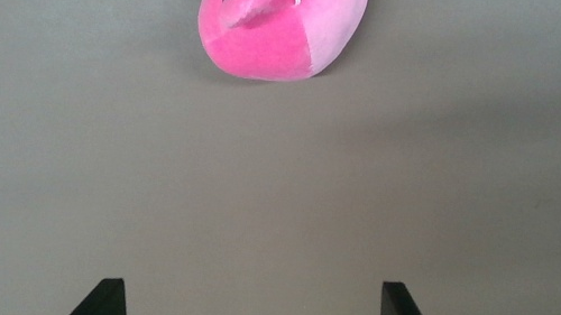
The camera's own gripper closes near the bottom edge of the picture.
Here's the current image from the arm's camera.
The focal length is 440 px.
**Question:** In this wrist-cam shot, is the pink toy on the left or the right side of the fingers?
**Answer:** right

